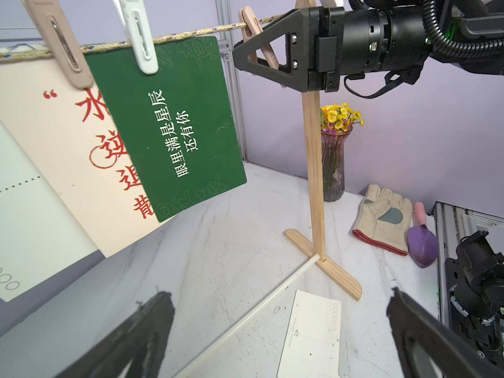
How much more forward travel do the fingers need to be level with the green card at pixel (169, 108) (centimeters)? Round it. Return JSON.
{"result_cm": 15}
How should I move, left or right, to get my gripper in line with the green card? Return JSON.
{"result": "left"}
The white rod at pixel (244, 320), left or right of the fingertips, and how much (centimeters)? Round it. Return JSON. Use signs: + is right.
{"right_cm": -7}
Project the fingertip-to-white rod at pixel (244, 320) vector onto the approach axis: how long is it (centimeters)? Round it. Return JSON.
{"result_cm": 19}
